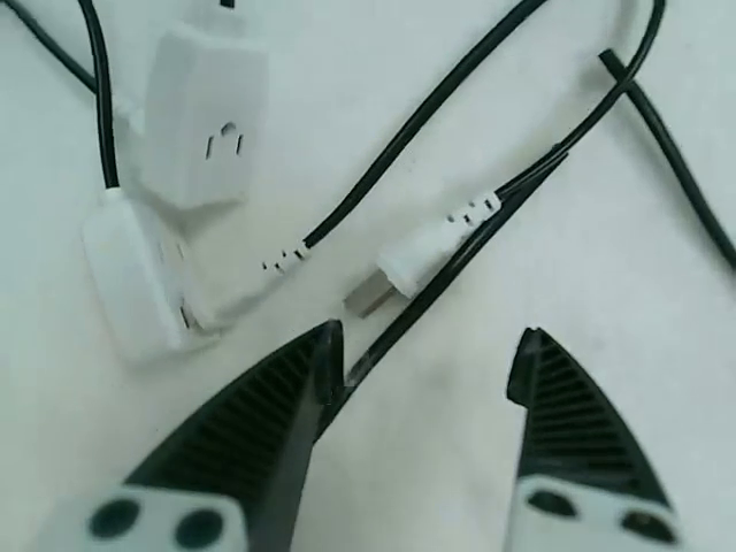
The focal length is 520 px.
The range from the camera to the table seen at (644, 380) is 147 millimetres.
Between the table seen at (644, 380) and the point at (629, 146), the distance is 67 millimetres.
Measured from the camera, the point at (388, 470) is 162 millimetres away.
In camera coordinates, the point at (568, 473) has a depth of 82 millimetres.
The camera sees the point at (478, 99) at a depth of 161 millimetres.
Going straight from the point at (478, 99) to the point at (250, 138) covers 73 millimetres.
